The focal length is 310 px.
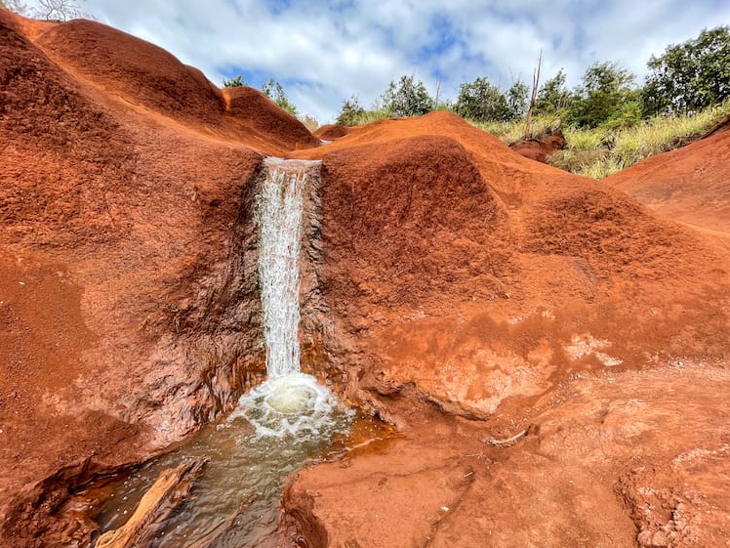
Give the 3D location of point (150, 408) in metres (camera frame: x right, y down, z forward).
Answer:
(-2.57, 1.61, 3.79)

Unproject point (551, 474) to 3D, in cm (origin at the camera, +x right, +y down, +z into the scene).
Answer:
(150, 161, 253)

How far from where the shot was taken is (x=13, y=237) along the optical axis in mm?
3937

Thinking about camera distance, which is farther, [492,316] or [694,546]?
[492,316]

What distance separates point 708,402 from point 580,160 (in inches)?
479

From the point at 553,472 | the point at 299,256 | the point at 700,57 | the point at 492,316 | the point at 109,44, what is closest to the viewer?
the point at 553,472

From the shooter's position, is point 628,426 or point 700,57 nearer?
point 628,426

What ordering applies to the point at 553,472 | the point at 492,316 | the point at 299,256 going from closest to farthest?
the point at 553,472 < the point at 492,316 < the point at 299,256

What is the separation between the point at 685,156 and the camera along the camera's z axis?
9248 millimetres

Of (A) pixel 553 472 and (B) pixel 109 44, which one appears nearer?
(A) pixel 553 472

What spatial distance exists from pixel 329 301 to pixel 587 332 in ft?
12.5

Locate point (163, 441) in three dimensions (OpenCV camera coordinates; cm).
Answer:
(-235, 195, 370)

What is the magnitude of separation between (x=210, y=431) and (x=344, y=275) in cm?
290

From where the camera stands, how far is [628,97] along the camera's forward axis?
15345 mm

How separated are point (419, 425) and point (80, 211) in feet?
18.1

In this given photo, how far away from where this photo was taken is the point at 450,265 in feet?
16.6

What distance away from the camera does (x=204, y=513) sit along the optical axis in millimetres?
2930

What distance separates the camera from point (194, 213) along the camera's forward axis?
16.4 ft

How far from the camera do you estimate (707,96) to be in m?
13.0

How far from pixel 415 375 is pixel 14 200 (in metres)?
5.72

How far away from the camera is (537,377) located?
398 centimetres

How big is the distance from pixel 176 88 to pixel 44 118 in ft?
17.1

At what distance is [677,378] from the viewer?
3336 mm
